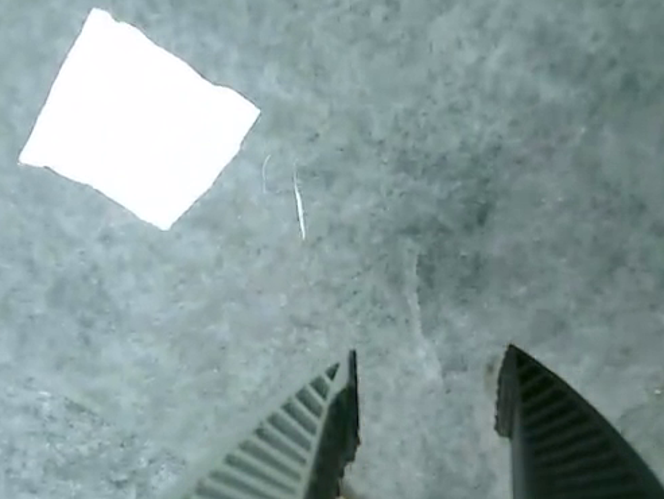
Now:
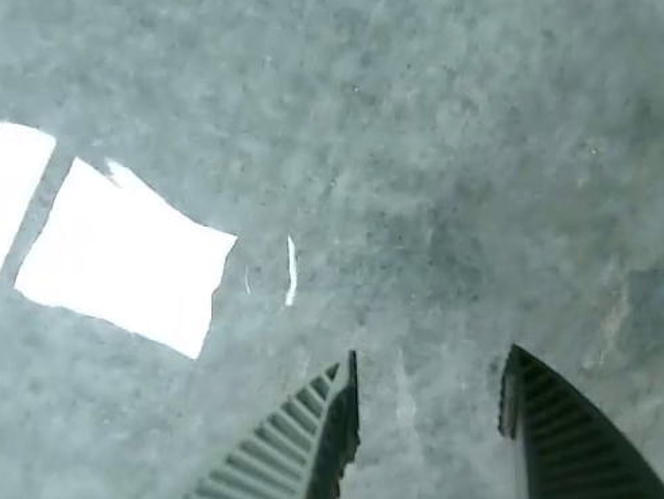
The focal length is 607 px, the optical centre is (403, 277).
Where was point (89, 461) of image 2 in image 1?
[162, 327]
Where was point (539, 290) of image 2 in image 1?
out of view
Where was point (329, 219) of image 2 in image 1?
[477, 98]
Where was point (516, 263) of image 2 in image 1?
out of view
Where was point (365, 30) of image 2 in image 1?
out of view
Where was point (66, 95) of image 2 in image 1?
out of view
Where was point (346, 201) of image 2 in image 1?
[502, 80]
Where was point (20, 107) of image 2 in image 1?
out of view
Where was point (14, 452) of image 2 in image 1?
[80, 306]
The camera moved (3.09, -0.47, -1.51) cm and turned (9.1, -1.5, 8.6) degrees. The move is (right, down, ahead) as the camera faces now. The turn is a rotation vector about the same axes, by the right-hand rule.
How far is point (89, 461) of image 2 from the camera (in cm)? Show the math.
Same point in image 1: (162, 327)
Lens distortion: small
With the camera's turn undone = (162, 327) rotated by (-9.1, 1.5, -8.6) degrees = (191, 460)
Disparity in x = 191 - 89 = 102 px
Pixels from centre = 191 - 403 = -212 px
Depth = (focal length * move right - pixels from centre * move ahead) / disparity = (607 * 3.09 - (-212) * (-1.51)) / 102 = (1875.63 - 320.12) / 102 = 1555.51 / 102 = 15.3 cm
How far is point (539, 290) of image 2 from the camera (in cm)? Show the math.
Same point in image 1: out of view, so can't triangulate
Depth ~ 14.7 cm
